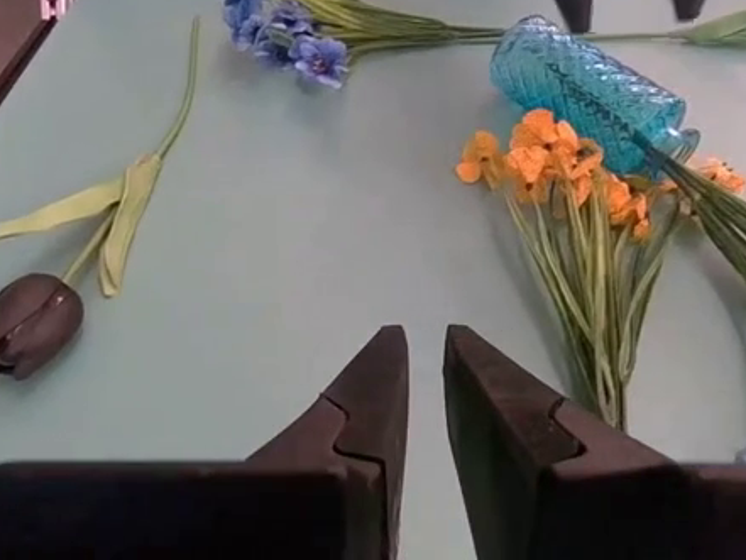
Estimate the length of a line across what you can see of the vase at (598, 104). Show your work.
Physical span ≈ 13.8 cm
Edges: (498, 44), (686, 158)
Span in pixels = √((686 - 498)² + (158 - 44)²) = 220 px
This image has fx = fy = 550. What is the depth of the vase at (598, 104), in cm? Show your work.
Depth = focal length × physical span / span in pixels = 550 × 13.8 / 220 = 34.5 cm
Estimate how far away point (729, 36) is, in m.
0.442
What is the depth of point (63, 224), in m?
0.291
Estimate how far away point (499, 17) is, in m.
0.455
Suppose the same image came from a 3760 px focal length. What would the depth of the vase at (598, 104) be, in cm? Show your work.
Depth = focal length × physical span / span in pixels = 3760 × 13.8 / 220 = 235.9 cm
